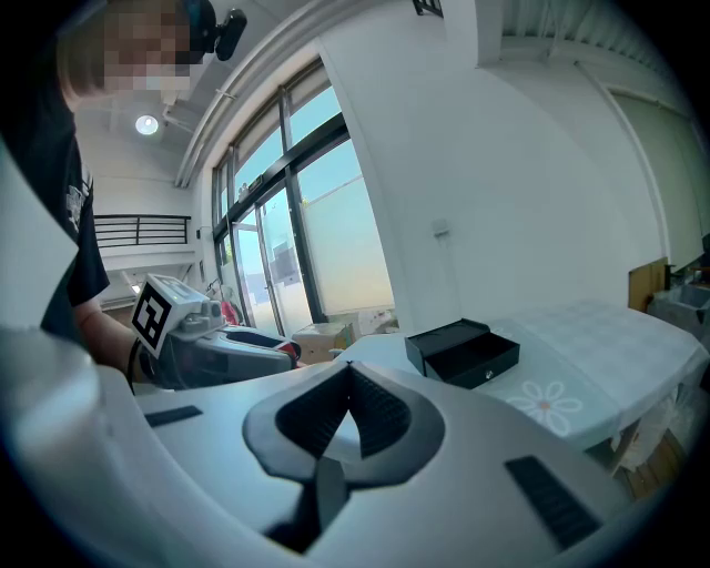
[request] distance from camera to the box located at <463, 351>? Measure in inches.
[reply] 16.2 inches
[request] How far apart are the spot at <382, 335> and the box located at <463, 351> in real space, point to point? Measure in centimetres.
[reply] 47.3 centimetres
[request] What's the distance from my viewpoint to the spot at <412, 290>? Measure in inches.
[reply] 39.2 inches
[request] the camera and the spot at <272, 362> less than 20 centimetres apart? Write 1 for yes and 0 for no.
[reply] 1
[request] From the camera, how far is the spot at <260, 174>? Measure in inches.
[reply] 74.5 inches
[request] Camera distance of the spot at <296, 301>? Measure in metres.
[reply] 1.934 metres
